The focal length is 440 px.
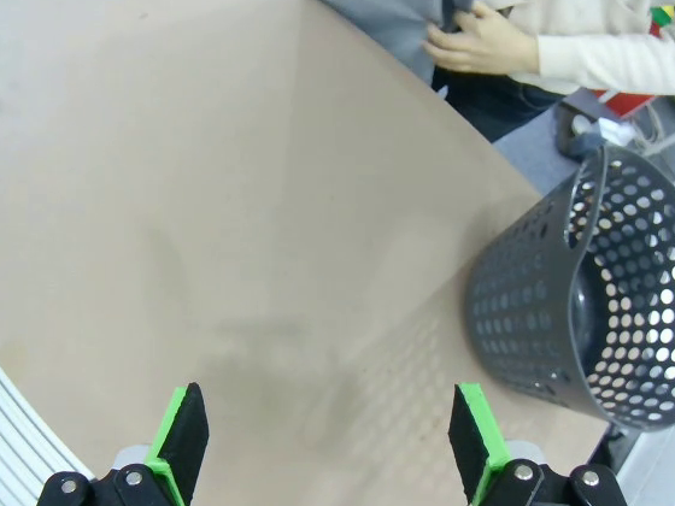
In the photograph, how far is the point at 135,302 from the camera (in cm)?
40.7

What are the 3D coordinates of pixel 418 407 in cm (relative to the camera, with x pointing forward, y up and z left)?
(44.4, -16.5, -8.8)

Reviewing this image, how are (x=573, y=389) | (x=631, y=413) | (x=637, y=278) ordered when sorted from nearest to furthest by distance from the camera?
(x=573, y=389) < (x=631, y=413) < (x=637, y=278)

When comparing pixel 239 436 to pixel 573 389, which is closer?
pixel 573 389

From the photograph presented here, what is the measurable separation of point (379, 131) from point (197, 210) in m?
0.227

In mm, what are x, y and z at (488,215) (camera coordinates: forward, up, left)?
(510, 47, -184)

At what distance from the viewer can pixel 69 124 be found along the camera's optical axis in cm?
42.9

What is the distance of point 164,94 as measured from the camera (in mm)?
459

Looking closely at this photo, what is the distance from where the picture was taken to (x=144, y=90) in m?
0.456

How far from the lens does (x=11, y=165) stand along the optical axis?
0.404 metres

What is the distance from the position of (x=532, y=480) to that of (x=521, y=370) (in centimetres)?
32.2

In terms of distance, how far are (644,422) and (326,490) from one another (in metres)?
0.328

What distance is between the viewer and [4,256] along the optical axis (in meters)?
0.383

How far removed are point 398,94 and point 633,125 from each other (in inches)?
81.00

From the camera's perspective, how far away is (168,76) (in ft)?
1.527

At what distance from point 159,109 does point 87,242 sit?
17.1 centimetres

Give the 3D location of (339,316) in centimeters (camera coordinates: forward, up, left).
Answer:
(44.7, -6.5, -0.2)

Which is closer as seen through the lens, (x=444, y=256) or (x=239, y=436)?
(x=239, y=436)

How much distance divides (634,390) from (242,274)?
45.4 cm

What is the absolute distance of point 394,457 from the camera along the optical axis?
0.427 m

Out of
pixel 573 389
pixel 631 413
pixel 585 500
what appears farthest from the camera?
pixel 631 413

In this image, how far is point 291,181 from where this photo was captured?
468 mm

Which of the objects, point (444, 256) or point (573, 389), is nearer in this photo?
point (573, 389)
